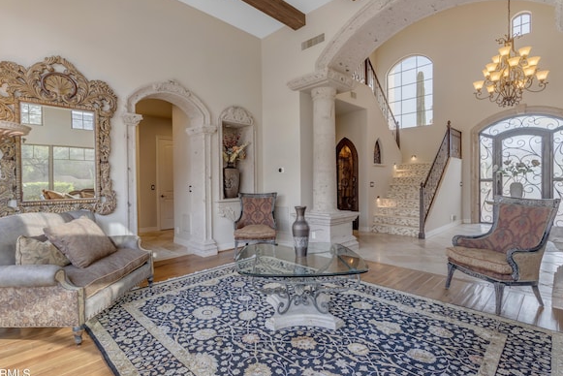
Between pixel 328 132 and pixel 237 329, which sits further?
pixel 328 132

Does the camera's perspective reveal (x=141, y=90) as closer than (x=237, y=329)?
No

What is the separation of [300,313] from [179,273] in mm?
2156

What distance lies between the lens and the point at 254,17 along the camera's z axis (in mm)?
5510

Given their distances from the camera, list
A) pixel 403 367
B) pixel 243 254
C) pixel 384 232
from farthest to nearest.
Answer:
pixel 384 232 > pixel 243 254 > pixel 403 367

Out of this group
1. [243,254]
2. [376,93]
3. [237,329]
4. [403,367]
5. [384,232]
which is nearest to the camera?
[403,367]

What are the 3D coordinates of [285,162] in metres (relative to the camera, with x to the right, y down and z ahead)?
(0.07, -0.49, 5.68)

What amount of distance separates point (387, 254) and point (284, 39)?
4420 mm

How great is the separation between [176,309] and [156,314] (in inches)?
7.5

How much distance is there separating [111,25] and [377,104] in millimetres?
6357

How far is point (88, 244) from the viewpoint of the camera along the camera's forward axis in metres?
2.91

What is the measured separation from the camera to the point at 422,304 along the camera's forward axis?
120 inches

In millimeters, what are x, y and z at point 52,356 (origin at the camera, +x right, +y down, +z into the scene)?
(-1715, 1260, 2172)

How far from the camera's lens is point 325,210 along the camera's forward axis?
5.31m

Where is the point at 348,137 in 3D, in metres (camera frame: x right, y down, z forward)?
(1.76, -1.35, 7.89)

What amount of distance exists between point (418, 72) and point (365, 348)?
965 cm

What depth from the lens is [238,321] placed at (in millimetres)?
2662

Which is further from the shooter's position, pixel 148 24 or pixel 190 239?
pixel 190 239

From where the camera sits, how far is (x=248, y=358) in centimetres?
212

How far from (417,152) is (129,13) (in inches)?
335

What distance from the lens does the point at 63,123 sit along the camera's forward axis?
365cm

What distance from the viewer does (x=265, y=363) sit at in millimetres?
2049

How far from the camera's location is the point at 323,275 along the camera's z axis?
240cm
